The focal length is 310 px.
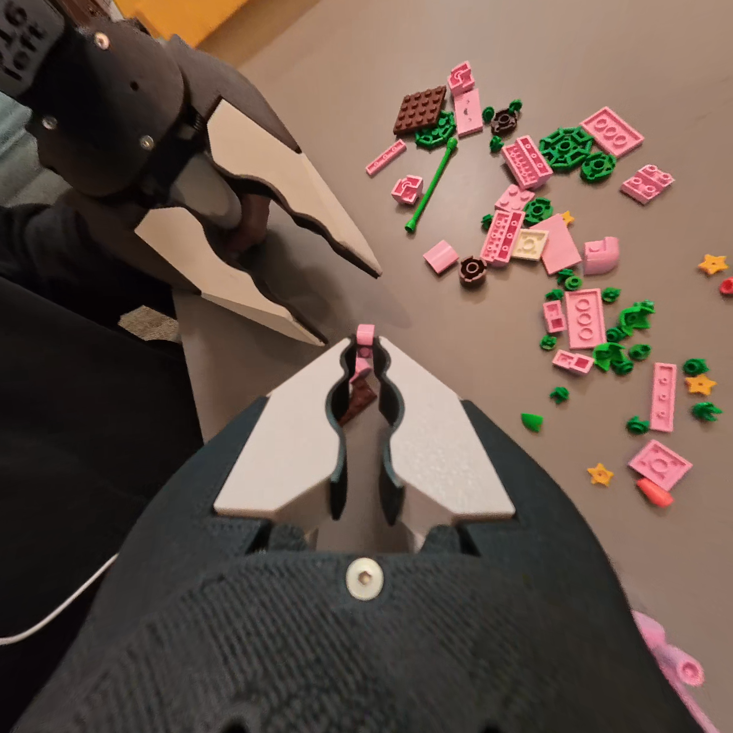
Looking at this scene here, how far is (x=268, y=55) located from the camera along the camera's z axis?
301 millimetres

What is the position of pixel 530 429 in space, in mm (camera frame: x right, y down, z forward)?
(86, 33, 162)

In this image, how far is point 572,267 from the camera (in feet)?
0.562

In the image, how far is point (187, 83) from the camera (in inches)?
5.31

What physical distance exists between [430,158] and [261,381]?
19.9cm

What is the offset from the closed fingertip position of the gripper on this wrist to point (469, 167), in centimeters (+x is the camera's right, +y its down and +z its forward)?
(6.9, -11.8, 5.2)

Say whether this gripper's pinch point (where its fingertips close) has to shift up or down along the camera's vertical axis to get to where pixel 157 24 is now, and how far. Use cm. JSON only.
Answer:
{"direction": "up", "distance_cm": 34.0}

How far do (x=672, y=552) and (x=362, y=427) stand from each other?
15.5cm

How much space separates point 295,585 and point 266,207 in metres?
0.229

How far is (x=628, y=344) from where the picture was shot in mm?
155

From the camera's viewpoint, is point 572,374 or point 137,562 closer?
point 137,562

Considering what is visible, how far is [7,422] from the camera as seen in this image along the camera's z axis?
0.180 metres

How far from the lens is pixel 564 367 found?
0.158 meters

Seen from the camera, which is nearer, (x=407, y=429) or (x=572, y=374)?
(x=407, y=429)

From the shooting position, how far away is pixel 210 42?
340 mm

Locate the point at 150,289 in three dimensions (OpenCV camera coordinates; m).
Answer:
(-0.217, -0.077, 0.309)

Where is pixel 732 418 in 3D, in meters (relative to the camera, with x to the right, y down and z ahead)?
(0.163, 0.023, 0.137)

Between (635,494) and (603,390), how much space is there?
49 millimetres

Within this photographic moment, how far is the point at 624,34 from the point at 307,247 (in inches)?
9.29

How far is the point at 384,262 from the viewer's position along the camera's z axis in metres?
0.212

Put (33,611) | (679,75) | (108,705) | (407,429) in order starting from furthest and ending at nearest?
1. (679,75)
2. (33,611)
3. (407,429)
4. (108,705)

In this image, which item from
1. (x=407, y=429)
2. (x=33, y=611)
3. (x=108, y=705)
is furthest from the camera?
(x=33, y=611)

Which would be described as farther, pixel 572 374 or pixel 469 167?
pixel 469 167

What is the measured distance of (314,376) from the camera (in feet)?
0.337

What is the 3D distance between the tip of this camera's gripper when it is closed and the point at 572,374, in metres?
0.110

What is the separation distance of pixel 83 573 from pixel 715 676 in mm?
294

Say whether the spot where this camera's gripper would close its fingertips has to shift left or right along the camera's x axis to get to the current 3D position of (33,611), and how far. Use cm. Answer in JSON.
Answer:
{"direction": "left", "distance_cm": 16.3}
